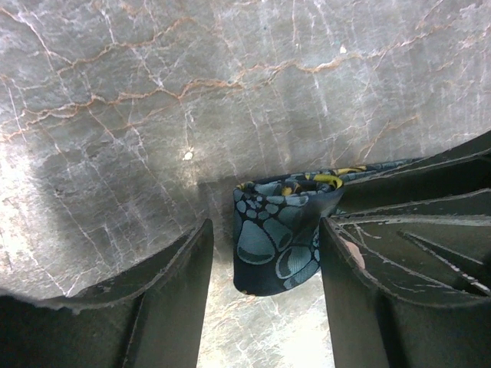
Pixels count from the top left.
[INFO] tool tip to the paisley cloth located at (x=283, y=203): 0.019 m.
